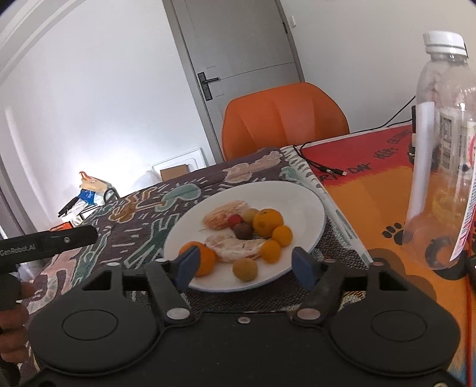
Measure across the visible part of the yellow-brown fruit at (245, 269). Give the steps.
Physical size ≈ 2.7 cm
Opposite edges: (233, 272), (258, 267)
Size in pixels = √((258 − 233)² + (272 − 267)²) = 25 px
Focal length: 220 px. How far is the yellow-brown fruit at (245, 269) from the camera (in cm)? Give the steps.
Depth = focal length × physical size / size in pixels = 220 × 2.7 / 25 = 23.8 cm
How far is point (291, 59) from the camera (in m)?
1.496
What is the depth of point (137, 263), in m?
0.314
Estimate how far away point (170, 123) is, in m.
1.656
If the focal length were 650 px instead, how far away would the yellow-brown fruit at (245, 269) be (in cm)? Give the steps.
Depth = focal length × physical size / size in pixels = 650 × 2.7 / 25 = 70.2 cm
